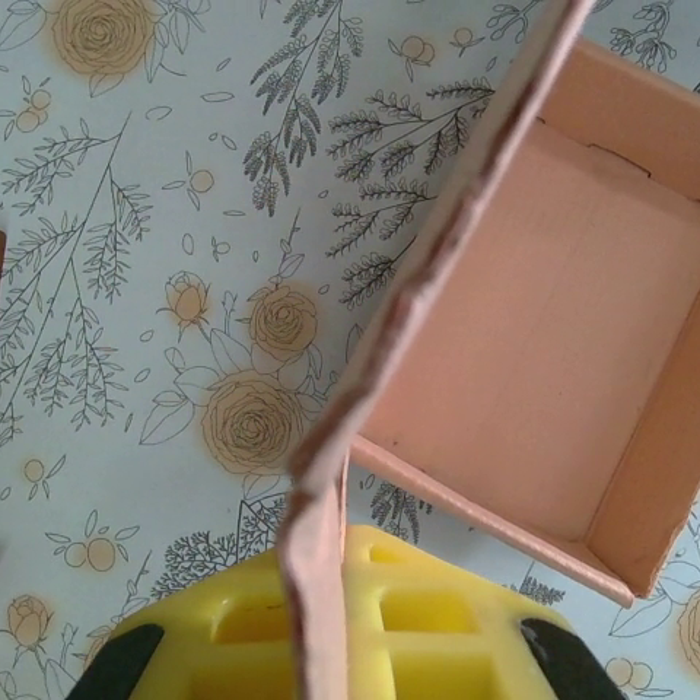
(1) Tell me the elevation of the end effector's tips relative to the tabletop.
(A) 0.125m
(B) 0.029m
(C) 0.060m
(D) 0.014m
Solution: A
